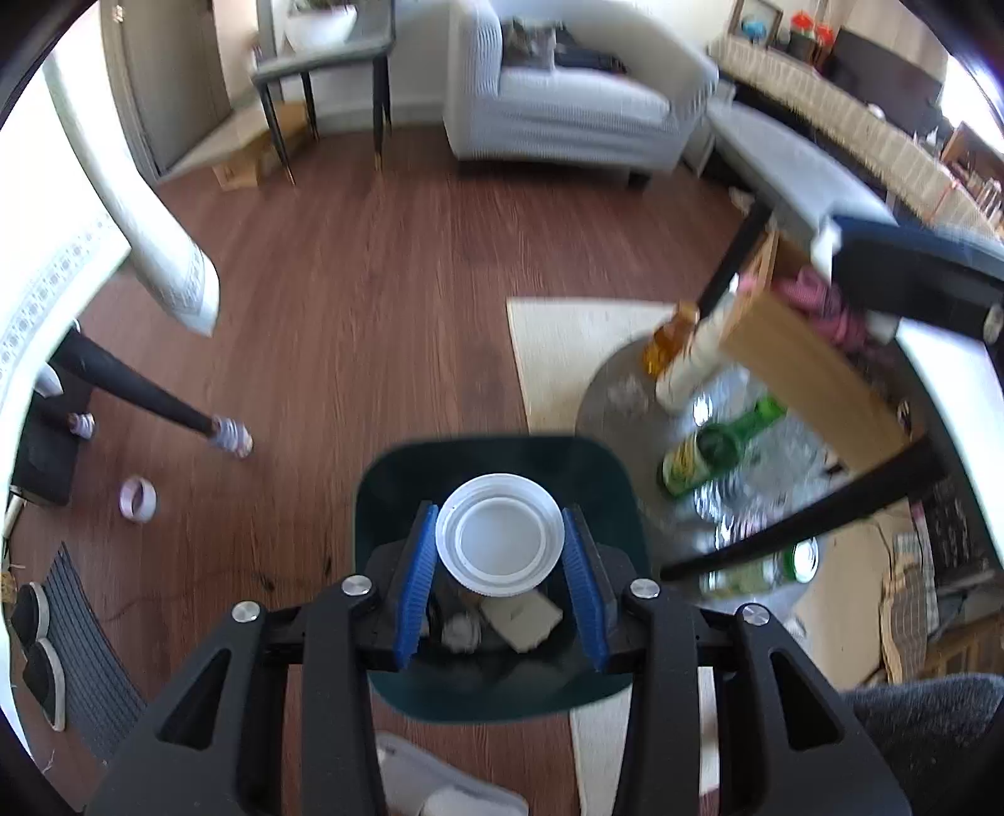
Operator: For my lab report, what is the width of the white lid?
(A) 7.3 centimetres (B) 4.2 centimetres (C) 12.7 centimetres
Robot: B
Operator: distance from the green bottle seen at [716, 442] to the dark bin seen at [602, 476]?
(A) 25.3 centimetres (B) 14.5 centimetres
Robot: B
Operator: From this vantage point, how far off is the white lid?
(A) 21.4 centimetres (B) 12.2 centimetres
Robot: B
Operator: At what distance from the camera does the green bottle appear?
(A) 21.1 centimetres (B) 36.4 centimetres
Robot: B
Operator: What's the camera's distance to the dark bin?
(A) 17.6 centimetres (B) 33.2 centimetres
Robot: B
